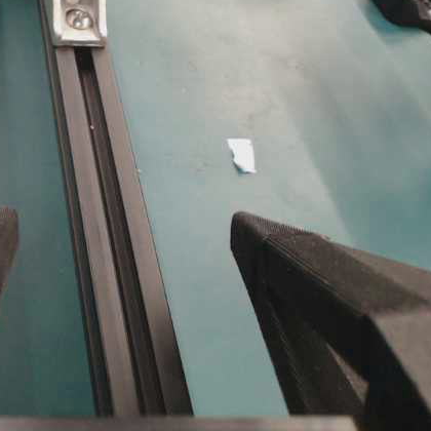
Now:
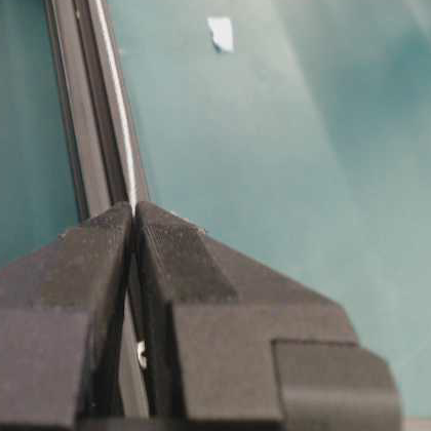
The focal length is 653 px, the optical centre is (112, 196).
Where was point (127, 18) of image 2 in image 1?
[142, 137]
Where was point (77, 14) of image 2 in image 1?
[92, 127]
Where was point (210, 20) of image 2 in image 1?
[230, 140]
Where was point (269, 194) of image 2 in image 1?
hidden
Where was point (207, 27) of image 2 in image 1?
[227, 147]
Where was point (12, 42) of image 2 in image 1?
[18, 157]
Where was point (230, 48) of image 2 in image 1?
[252, 169]
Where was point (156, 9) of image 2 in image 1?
[172, 128]
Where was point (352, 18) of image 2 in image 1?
[379, 144]
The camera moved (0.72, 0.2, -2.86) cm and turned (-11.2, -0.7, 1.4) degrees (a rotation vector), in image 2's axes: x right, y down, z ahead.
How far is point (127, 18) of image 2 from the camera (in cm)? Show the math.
Same point in image 1: (142, 137)
Lens distortion: small
With the camera's turn undone = (142, 137) rotated by (11.2, 0.7, -1.4) degrees = (148, 3)
Shift in x = 148 - 127 = 21 px
Pixels from centre = 148 - 112 = 36 px
Depth = (focal length · move right - pixels from centre · move ahead) / shift = (653 · 0.72 - 36 · (-2.86)) / 21 = (470.16 - (-102.96)) / 21 = 573.12 / 21 = 27.3 cm
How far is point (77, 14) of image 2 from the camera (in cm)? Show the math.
Same point in image 1: (92, 127)
Lens distortion: small
With the camera's turn undone = (92, 127) rotated by (11.2, 0.7, -1.4) degrees = (96, -6)
Shift in y = -6 - 14 = -20 px
Pixels from centre = -6 - 196 = -202 px
Depth = (focal length · move down - pixels from centre · move ahead) / shift = (653 · 0.2 - (-202) · (-2.86)) / (-20) = (130.6 - 577.72) / (-20) = -447.12 / (-20) = 22.4 cm
